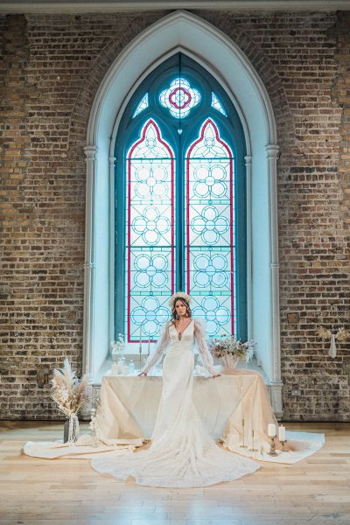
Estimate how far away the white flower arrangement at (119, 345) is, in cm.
693.4
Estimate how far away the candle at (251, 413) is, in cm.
598.4
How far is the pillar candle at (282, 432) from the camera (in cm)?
560.5
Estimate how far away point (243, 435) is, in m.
5.926
